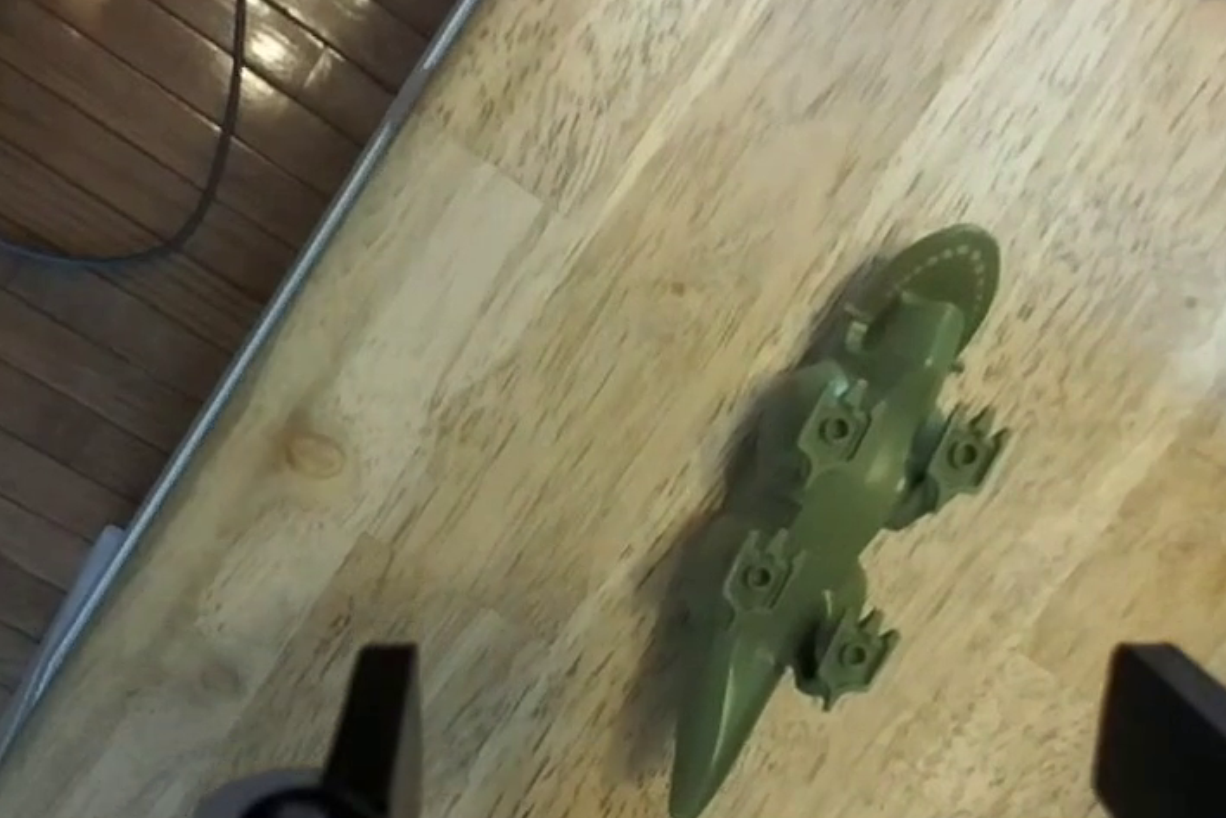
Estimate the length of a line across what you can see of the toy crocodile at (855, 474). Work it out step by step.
Actual span ≈ 16.5 cm
Edge pixels: (671, 812), (986, 236)
Span in the image = √((986 - 671)² + (812 - 236)²) = 657 px
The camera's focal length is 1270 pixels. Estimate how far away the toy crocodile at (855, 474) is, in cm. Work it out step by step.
Distance from the camera = focal length × actual span / span in the image = 1270 × 16.5 / 657 = 31.9 cm
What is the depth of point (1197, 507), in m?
0.39
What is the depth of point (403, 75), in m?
1.18
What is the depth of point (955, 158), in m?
0.34
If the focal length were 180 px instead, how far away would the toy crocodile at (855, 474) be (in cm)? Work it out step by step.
Distance from the camera = focal length × actual span / span in the image = 180 × 16.5 / 657 = 4.5 cm
